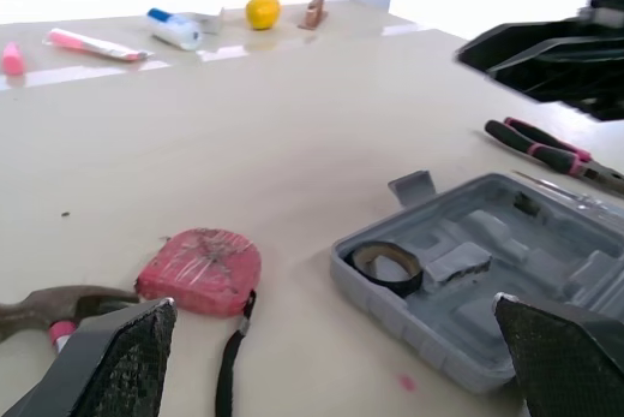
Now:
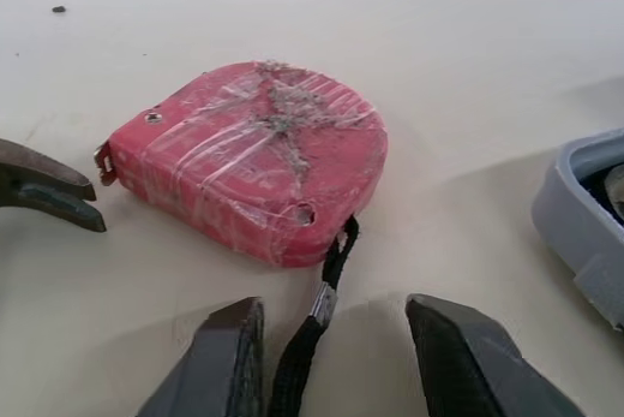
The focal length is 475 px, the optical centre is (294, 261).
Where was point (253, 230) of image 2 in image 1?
[214, 302]
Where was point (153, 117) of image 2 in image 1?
[155, 263]
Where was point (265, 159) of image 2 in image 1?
[211, 272]
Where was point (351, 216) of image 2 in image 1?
[252, 289]
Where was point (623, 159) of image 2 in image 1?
[360, 244]
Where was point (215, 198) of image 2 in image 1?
[195, 292]
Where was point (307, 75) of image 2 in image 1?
[218, 231]
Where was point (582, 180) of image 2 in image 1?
[344, 256]
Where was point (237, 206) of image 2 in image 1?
[205, 293]
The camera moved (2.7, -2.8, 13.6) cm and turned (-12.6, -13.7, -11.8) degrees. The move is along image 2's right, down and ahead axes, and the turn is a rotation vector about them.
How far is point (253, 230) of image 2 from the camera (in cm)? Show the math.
In image 1: (214, 302)
Lens distortion: small
With the camera's turn undone = (214, 302) rotated by (12.6, 13.7, 11.8) degrees = (332, 192)
Parallax in x = 332 - 253 = 79 px
Pixels from centre = 332 - 294 = 38 px
Depth = (focal length · move right - pixels from centre · move ahead) / parallax = (475 · 2.7 - 38 · 13.6) / 79 = (1282.5 - 516.8) / 79 = 765.7 / 79 = 9.7 cm
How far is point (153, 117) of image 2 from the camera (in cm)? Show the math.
In image 1: (155, 263)
Lens distortion: small
With the camera's turn undone = (155, 263) rotated by (12.6, 13.7, 11.8) degrees = (283, 142)
Parallax in x = 283 - 153 = 130 px
Pixels from centre = 283 - 294 = -11 px
Depth = (focal length · move right - pixels from centre · move ahead) / parallax = (475 · 2.7 - (-11) · 13.6) / 130 = (1282.5 - (-149.6)) / 130 = 1432.1 / 130 = 11.0 cm
